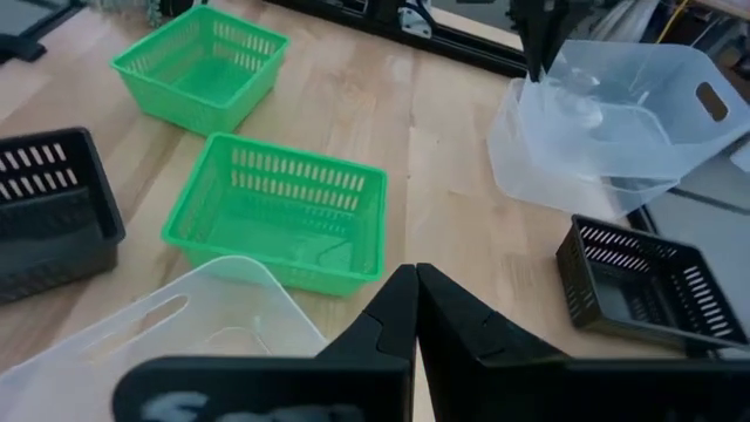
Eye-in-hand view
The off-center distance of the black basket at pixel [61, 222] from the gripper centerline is 25.1 centimeters to the left.
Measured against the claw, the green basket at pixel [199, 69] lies left.
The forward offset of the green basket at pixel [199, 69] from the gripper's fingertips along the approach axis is 37.3 centimeters.
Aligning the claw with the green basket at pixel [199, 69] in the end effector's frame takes 21.6 centimeters to the left and 5.8 centimeters up.
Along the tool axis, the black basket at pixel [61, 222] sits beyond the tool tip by 17.1 centimeters.
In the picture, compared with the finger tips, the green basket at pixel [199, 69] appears higher.
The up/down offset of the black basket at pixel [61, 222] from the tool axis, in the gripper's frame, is 5.1 centimeters down.
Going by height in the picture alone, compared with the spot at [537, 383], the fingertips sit higher.
